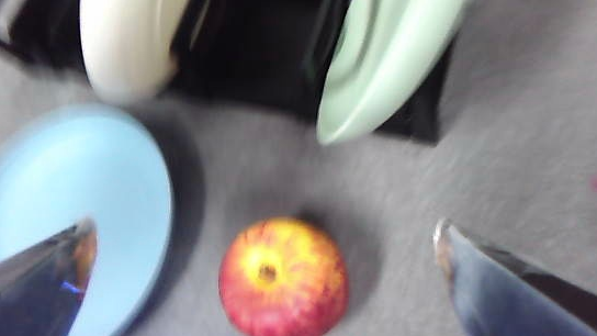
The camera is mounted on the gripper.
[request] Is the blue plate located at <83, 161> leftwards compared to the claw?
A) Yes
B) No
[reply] A
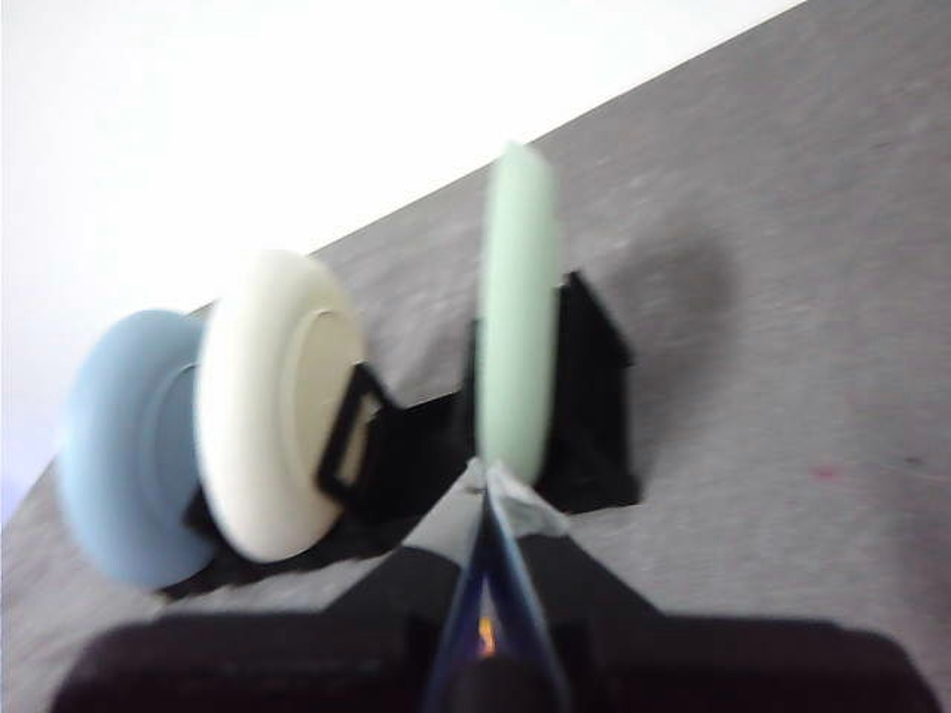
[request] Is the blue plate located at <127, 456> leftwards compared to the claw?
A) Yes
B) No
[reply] A
